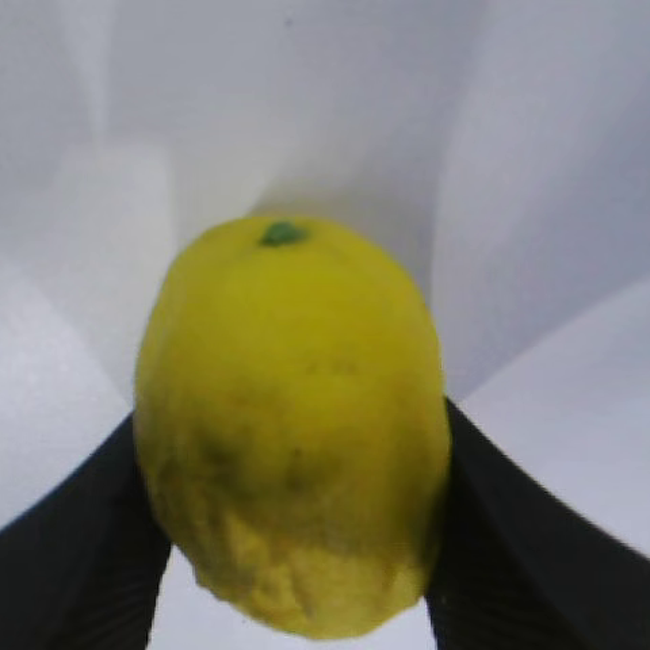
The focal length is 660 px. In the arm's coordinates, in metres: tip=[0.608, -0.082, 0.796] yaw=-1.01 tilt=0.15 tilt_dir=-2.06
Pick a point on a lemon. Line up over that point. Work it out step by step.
Lemon: at (293, 420)
Going straight down, the gripper lands at: (291, 439)
Error right in the image ≈ -0.003 m
Error up in the image ≈ 0.030 m
Image right, in the arm's axes = (cos(yaw), sin(yaw)) = (cos(-1.01), sin(-1.01)) = (0.532, -0.847)
Image up, in the arm's axes = (-sin(yaw), cos(yaw)) = (0.847, 0.532)
Move = error right × image right + error up × image up = -0.003 × (0.532, -0.847) + 0.030 × (0.847, 0.532) = (0.024, 0.019) m
Goal = tip + move = (0.608, -0.082) + (0.024, 0.019) = (0.632, -0.063) m
Length of the move = √(0.024² + 0.019²) = 0.031 m
Lined up before the move (within 0.02 m)? 0.031 ≥ 0.02, so no
